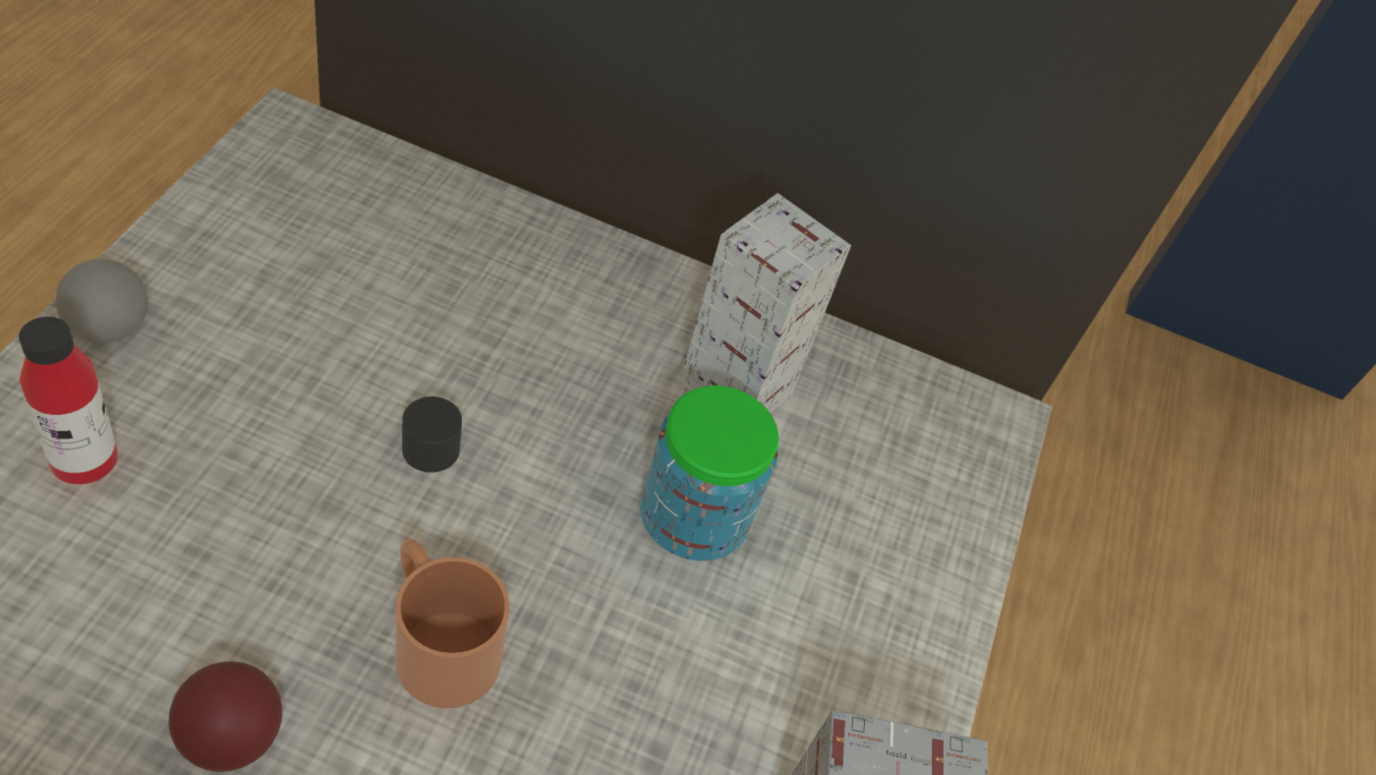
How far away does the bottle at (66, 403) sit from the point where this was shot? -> Its depth is about 849 millimeters.
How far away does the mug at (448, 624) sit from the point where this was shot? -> Its depth is about 898 millimeters.
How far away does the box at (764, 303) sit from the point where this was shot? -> Its depth is about 943 millimeters.
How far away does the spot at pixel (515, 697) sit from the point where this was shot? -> Its depth is about 877 millimeters.
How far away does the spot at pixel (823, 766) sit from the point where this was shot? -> Its depth is about 727 millimeters.
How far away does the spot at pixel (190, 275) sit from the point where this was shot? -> Its depth is about 1052 millimeters.
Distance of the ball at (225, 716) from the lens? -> Maybe 769 millimeters.
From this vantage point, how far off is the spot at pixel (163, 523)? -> Estimated at 910 millimeters.
